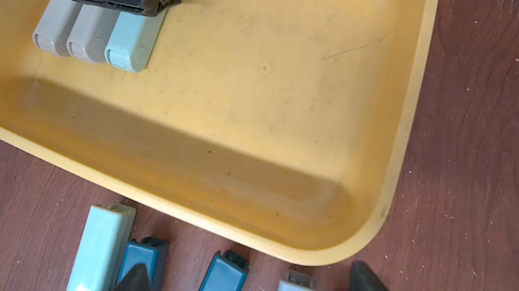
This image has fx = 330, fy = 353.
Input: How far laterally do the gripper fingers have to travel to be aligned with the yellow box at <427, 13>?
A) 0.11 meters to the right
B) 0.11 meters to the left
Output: A) 0.11 meters to the right
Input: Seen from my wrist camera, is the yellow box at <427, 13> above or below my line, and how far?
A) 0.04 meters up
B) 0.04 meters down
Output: A) 0.04 meters up
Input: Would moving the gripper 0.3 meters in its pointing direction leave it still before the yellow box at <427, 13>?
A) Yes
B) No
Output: B) No
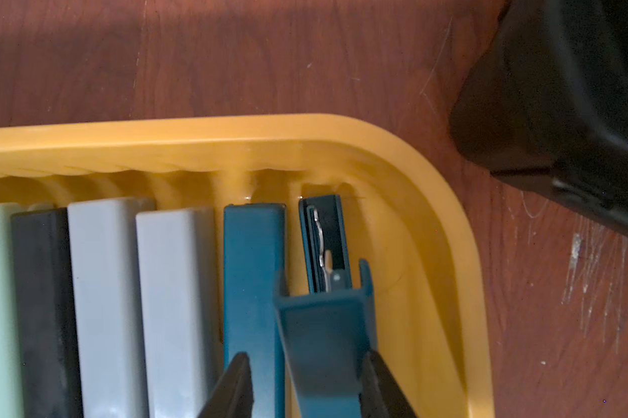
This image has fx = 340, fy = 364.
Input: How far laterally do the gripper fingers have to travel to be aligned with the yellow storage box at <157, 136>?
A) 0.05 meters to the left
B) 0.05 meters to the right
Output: A) 0.05 meters to the left
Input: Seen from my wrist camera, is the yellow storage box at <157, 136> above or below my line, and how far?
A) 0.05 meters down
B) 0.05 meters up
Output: B) 0.05 meters up
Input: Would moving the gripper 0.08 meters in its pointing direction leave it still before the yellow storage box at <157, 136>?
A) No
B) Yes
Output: A) No
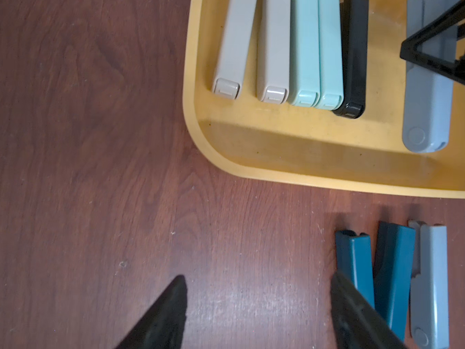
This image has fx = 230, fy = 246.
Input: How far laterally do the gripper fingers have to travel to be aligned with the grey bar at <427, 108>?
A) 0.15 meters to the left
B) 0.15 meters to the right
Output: B) 0.15 meters to the right
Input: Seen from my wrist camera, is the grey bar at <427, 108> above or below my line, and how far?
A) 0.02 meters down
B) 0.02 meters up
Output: B) 0.02 meters up
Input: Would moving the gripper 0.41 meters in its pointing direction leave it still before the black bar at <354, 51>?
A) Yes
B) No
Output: B) No
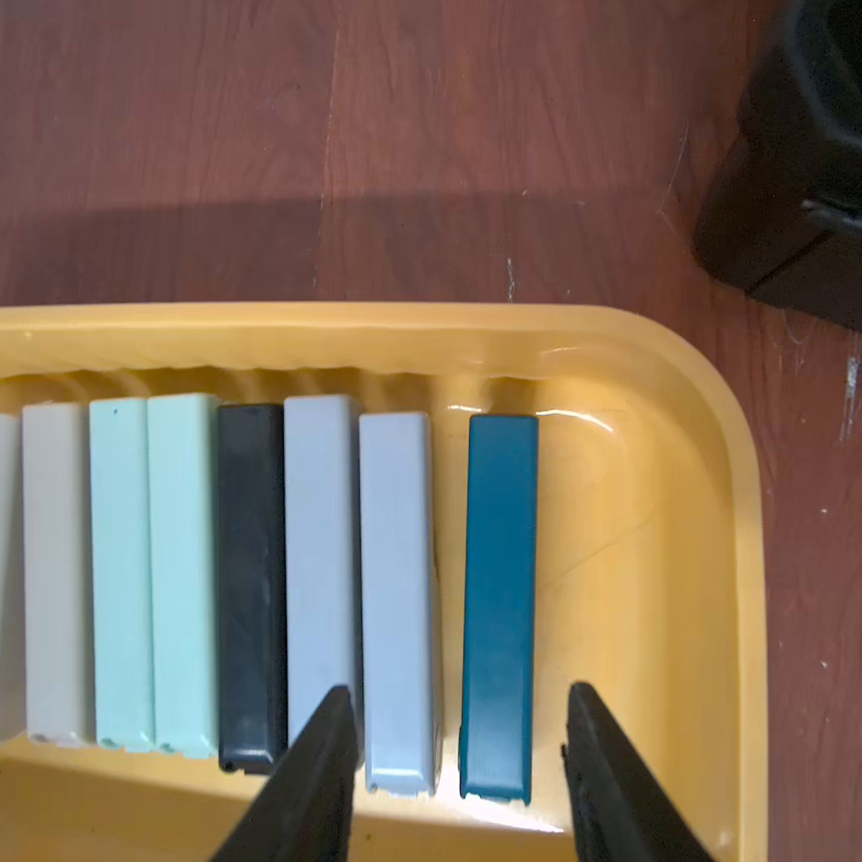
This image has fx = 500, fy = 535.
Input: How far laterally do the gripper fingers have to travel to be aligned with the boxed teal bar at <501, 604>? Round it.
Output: 0.01 meters to the right
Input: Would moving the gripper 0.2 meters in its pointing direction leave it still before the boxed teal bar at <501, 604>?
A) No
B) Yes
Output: A) No
